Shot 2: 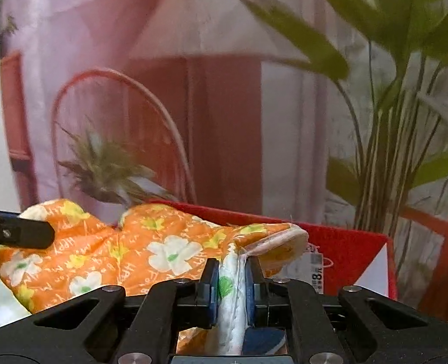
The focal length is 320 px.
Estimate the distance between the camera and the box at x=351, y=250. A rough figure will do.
The depth is 34 centimeters.

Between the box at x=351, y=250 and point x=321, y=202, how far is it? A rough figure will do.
Just about 13 centimeters.

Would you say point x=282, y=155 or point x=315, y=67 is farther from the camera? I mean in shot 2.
Point x=282, y=155, it's more distant.

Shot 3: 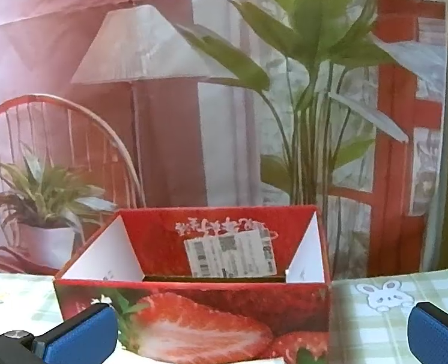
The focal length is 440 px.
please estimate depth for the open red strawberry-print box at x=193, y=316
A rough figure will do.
The open red strawberry-print box at x=193, y=316 sits about 46 centimeters away.

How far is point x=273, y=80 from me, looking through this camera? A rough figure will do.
Approximately 71 centimeters.

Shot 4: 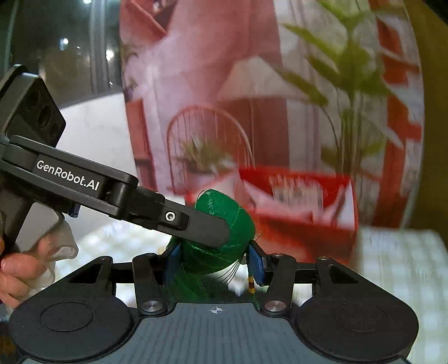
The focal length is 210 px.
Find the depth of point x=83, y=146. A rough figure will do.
Close to 104 centimeters.

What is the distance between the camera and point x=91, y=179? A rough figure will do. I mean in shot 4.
Point x=91, y=179 sits about 9 centimeters away.

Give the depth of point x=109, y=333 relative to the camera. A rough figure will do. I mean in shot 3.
Roughly 13 centimeters.

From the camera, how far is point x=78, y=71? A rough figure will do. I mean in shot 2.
It's about 59 centimeters away.

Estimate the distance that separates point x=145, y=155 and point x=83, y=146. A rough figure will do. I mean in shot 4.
I'd say 43 centimeters.

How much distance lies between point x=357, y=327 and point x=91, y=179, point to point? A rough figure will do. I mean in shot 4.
Around 12 centimeters, point to point.

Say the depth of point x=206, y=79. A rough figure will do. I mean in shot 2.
Close to 46 centimeters.

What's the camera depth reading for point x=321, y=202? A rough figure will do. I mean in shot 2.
About 47 centimeters.

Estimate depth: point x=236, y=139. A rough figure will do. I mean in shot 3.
Point x=236, y=139 sits about 75 centimeters away.

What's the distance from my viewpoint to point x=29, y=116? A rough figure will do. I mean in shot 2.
Its depth is about 75 centimeters.

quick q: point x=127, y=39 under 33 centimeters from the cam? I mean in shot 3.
No.

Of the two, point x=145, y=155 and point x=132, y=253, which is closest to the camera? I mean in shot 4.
The closer one is point x=132, y=253.

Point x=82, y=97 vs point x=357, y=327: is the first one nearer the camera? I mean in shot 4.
No.

